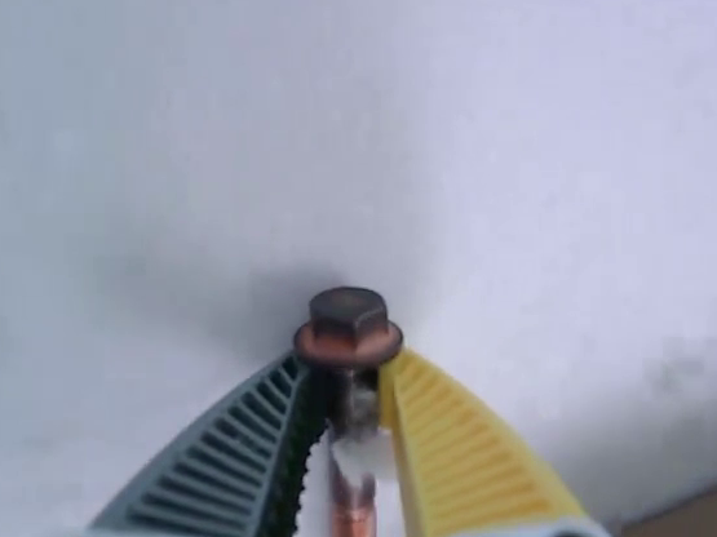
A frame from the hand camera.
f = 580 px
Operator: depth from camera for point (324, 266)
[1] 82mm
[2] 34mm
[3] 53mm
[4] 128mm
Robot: [4] 128mm
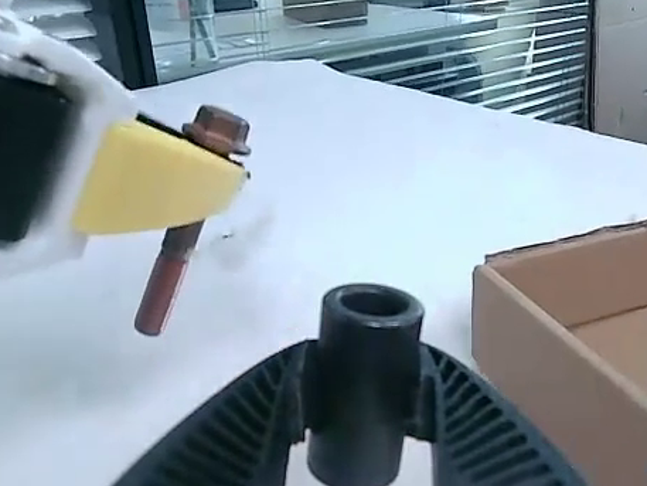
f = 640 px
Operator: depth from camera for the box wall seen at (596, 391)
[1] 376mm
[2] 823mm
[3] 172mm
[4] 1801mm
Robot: [3] 172mm
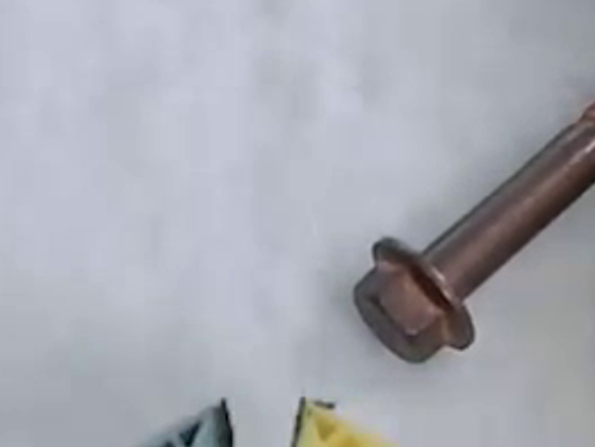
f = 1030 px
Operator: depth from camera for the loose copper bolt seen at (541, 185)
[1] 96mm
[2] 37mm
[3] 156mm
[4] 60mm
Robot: [3] 156mm
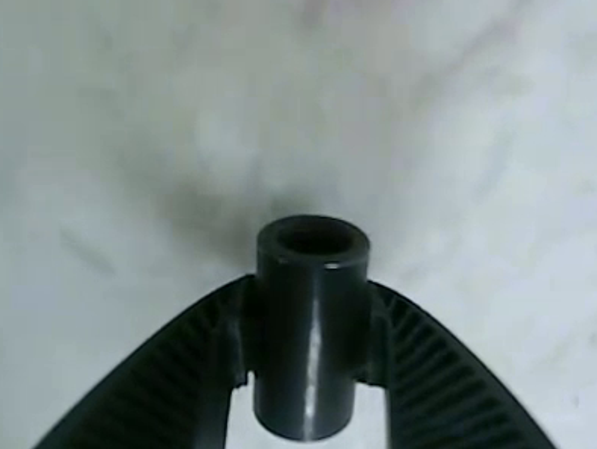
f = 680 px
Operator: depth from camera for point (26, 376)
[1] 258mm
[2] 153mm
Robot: [2] 153mm
